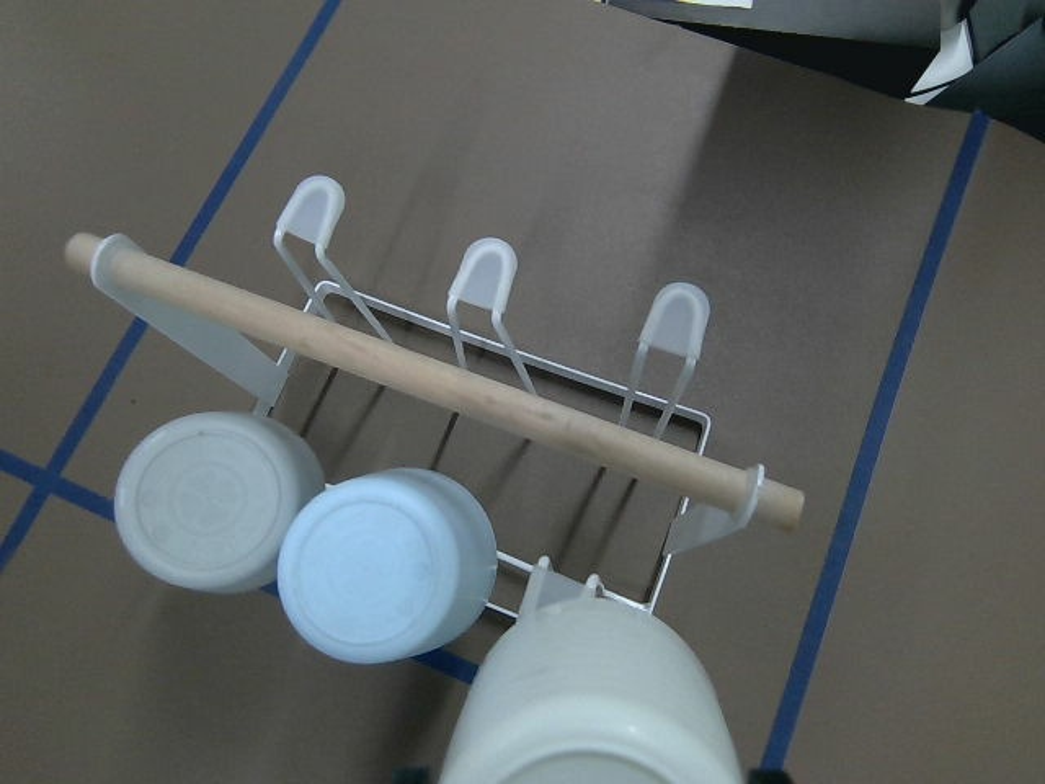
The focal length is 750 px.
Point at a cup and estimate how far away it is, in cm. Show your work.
Location: (389, 554)
Edges: (363, 478), (411, 654)
Apparent span = √((411 − 363)² + (654 − 478)²) = 182 px
Real span ≈ 5.7 cm
Depth = focal length × real span / apparent span = 750 × 5.7 / 182 = 23.5 cm
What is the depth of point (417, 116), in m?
0.463
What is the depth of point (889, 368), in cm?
41.2
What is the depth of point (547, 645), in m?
0.160
